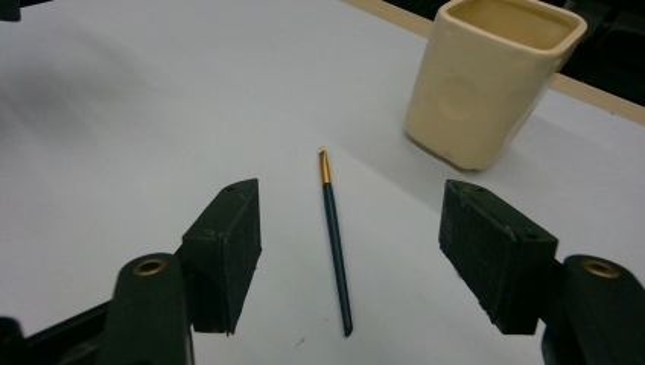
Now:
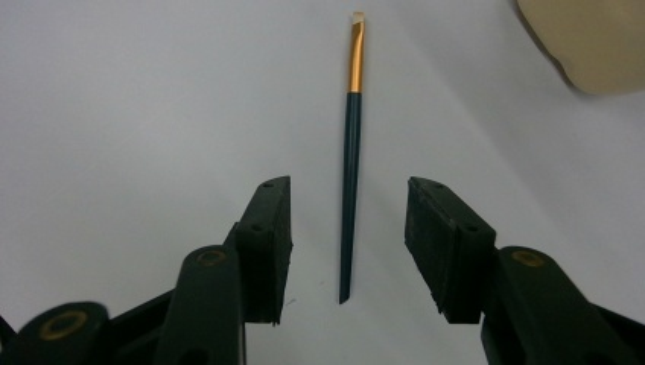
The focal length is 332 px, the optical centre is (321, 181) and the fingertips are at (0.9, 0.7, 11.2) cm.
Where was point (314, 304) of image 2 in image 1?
[321, 340]
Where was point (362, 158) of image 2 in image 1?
[341, 223]
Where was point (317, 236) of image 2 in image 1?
[315, 280]
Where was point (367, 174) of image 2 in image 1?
[347, 232]
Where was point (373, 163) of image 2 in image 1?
[350, 225]
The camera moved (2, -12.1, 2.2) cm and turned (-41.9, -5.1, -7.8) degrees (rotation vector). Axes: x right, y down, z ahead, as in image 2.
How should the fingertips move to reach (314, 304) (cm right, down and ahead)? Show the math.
Same point in image 1: (321, 340)
Lens distortion: small
Corrected for the turn = (321, 340) rotated by (41.9, 5.1, 7.8) degrees = (347, 85)
Disparity in y = 85 - 304 = -219 px
Pixels from centre = 85 - 181 = -96 px
Depth = (focal length × move down - pixels from centre × move ahead) / disparity = (332 × (-12.1) - (-96) × 2.2) / (-219) = (-4017.2 - (-211.2)) / (-219) = -3806 / (-219) = 17.4 cm
Right of the camera = (x - centre x) × depth / focal length = (314 - 321) × 17.4 / 332 = -0.4 cm
Down from the camera = (y - centre y) × depth / focal length = (304 - 181) × 17.4 / 332 = 6.4 cm
From the fingertips = (right, down, depth) - fingertips = (-0.4, 6.4, 17.4) - (0.9, 0.7, 11.2) = (-1.3, 5.7, 6.2) cm
Would closing now pinch that exact spot? no
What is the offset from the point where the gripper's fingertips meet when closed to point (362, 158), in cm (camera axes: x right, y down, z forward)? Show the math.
Same point in image 1: (341, 223)
Lens distortion: small
Corrected for the turn = (341, 223) rotated by (41.9, 5.1, 7.8) degrees = (392, -43)
Disparity in y = -43 - 158 = -201 px
Pixels from centre = -43 - 181 = -224 px
Depth = (focal length × move down - pixels from centre × move ahead) / disparity = (332 × (-12.1) - (-224) × 2.2) / (-201) = (-4017.2 - (-492.8)) / (-201) = -3524.4 / (-201) = 17.5 cm
Right of the camera = (x - centre x) × depth / focal length = (362 - 321) × 17.5 / 332 = 2.2 cm
Down from the camera = (y - centre y) × depth / focal length = (158 - 181) × 17.5 / 332 = -1.2 cm
From the fingertips = (right, down, depth) - fingertips = (2.2, -1.2, 17.5) - (0.9, 0.7, 11.2) = (1.3, -1.9, 6.3) cm
Would closing now pinch that exact spot? no
